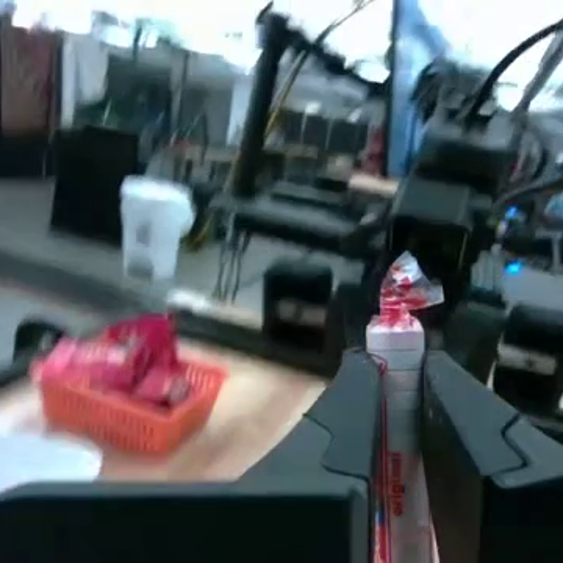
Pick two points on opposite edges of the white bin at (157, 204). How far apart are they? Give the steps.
Real size ≈ 46.3 cm
Edge pixels: (124, 228), (188, 228)
Size in pixels = 188 − 124 = 64 px
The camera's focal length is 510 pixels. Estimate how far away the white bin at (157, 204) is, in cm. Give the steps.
Depth = focal length × real size / size in pixels = 510 × 46.3 / 64 = 369.0 cm
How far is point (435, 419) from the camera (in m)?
0.086
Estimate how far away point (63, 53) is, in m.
4.950
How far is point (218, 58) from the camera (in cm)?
462.7
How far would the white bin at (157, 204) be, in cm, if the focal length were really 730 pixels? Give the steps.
Depth = focal length × real size / size in pixels = 730 × 46.3 / 64 = 528.1 cm
